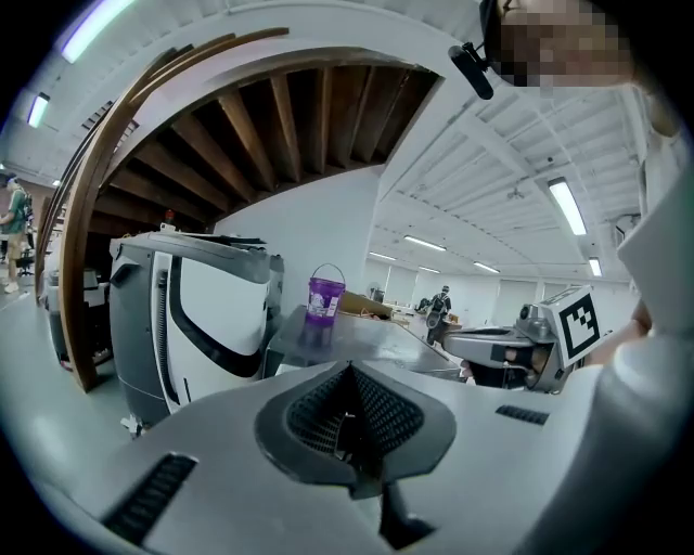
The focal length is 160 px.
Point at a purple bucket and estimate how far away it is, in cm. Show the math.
Position in the image: (323, 292)
Edges: (310, 289), (338, 298)
Size in pixels = √((338 − 310)² + (298 − 289)²) = 29 px
Physical size ≈ 12.7 cm
Depth = focal length × physical size ÷ size in pixels = 160 × 12.7 ÷ 29 = 70.1 cm
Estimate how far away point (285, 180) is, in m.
1.56
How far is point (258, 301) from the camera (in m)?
0.60
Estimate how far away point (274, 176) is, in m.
1.44
